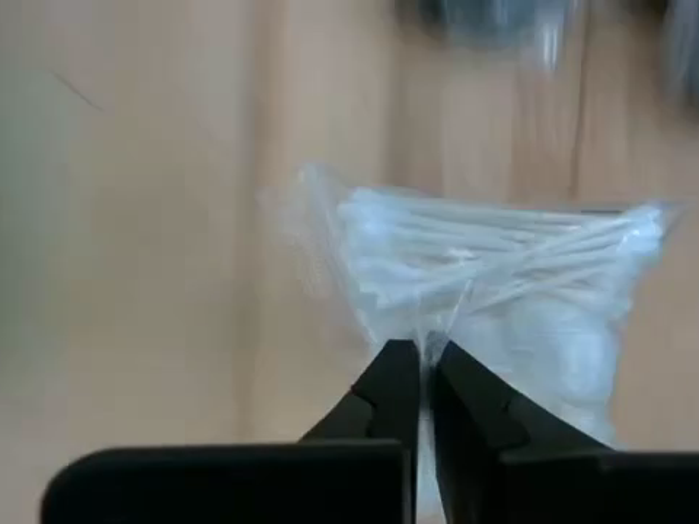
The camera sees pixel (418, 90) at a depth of one hundred fifty-seven millimetres.
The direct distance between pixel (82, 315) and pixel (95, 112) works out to sixty-five millimetres.
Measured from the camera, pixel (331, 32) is one hundred fifty-four millimetres away.
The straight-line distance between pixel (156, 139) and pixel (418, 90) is eighty-seven millimetres.
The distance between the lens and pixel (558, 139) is one hundred sixty millimetres.
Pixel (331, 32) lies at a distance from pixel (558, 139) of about eighty-five millimetres.
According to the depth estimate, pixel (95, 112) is one hundred fifty-four millimetres from the camera.
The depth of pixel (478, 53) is one hundred fifty-six millimetres.
